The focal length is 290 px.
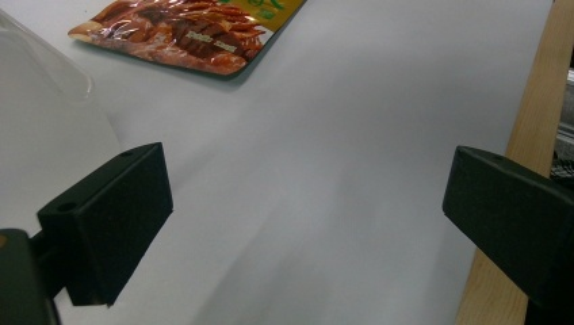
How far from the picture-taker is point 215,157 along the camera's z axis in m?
0.177

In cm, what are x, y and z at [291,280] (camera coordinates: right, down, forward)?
(0.2, 5.4, 13.4)

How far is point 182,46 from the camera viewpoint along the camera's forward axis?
0.766 ft

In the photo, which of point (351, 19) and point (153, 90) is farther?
point (351, 19)

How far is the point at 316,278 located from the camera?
0.444 ft

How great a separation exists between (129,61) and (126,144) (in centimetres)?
9.1

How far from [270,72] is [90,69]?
14.1cm

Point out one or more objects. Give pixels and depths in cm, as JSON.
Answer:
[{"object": "red packet", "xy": [183, 34], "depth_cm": 24.0}]

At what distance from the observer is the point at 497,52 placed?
252 millimetres

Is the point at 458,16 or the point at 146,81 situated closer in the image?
the point at 146,81

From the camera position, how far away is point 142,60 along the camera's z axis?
0.775 ft

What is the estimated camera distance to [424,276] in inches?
5.37

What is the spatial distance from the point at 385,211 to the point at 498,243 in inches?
3.19

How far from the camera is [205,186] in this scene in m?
0.165

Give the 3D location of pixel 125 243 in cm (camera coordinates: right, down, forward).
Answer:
(-3.9, 2.0, 7.1)

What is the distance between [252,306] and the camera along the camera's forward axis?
0.127 metres

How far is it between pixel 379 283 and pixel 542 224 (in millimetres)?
82

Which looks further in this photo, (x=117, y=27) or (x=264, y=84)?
(x=117, y=27)
